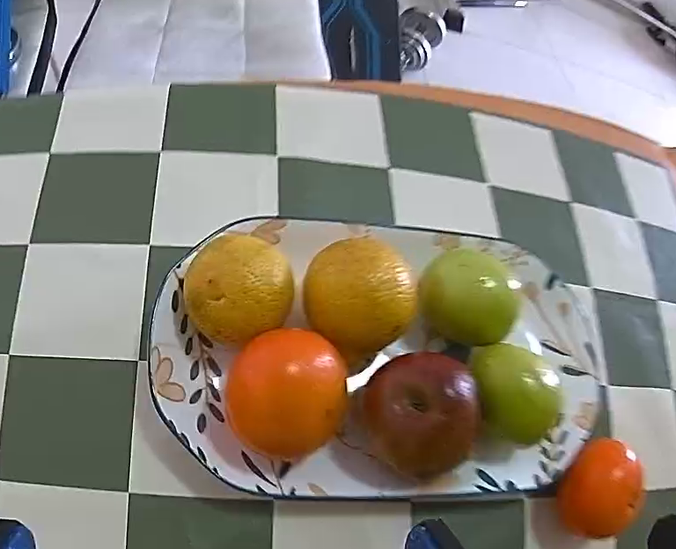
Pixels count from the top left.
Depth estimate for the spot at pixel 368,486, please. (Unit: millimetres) 259 mm
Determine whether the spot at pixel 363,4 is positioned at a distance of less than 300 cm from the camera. yes
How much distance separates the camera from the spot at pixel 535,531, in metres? 0.296 m
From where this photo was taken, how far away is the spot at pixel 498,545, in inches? 11.3 in
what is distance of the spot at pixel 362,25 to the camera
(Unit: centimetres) 134.5 cm
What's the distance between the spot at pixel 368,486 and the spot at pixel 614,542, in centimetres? 20.0 cm
